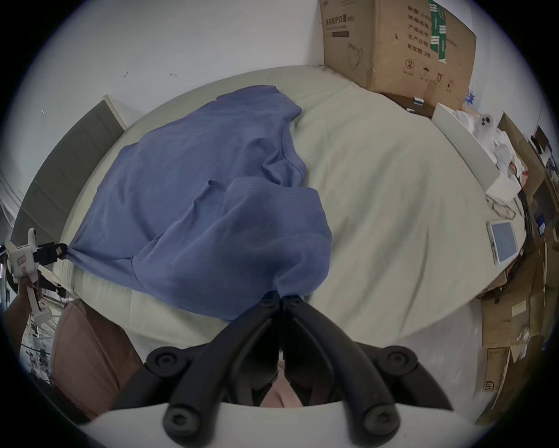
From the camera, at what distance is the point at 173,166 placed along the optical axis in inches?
9.90

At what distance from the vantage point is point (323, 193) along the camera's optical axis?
188 millimetres

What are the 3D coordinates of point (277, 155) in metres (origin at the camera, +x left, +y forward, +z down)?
(0.003, 0.223, -0.097)

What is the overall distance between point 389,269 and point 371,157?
164mm

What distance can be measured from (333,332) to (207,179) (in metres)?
0.235

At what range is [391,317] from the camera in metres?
0.117

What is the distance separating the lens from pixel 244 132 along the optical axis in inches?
10.35

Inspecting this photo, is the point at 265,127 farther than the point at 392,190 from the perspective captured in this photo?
Yes

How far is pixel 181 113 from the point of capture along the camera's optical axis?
17.49 inches

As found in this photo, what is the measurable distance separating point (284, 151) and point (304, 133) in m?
0.065

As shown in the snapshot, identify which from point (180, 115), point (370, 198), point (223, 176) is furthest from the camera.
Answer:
point (180, 115)

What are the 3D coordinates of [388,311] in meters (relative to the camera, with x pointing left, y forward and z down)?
(-0.104, 0.121, 0.083)

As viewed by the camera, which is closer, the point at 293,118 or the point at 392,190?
the point at 392,190

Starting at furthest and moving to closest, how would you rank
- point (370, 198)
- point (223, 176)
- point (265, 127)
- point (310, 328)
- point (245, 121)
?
point (245, 121)
point (265, 127)
point (223, 176)
point (370, 198)
point (310, 328)

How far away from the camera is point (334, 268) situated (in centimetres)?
14.7

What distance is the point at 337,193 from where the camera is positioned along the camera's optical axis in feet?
0.610

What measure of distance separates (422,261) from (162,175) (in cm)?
41.2

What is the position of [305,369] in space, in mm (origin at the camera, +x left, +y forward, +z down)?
(-14, 65, 77)

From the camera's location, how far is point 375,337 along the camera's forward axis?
0.368 ft

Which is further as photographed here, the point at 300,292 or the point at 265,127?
the point at 265,127

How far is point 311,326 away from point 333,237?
4.22 inches

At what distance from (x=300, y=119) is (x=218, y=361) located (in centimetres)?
34.9

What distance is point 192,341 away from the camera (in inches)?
5.08
